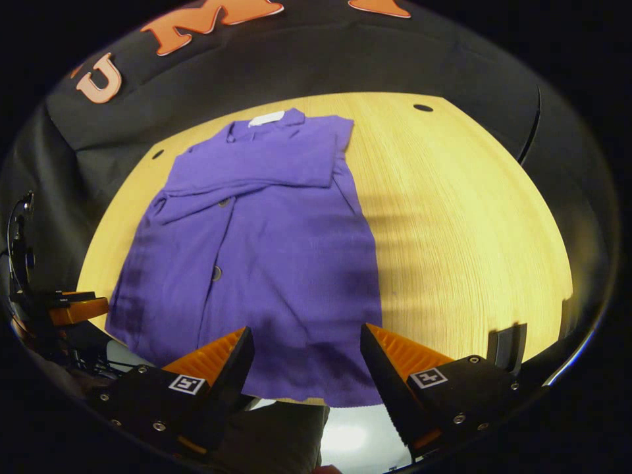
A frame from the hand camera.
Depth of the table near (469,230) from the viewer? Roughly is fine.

8 inches.

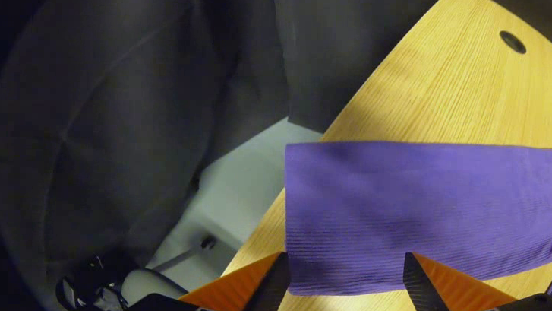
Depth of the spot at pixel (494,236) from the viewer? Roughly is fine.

6 inches.

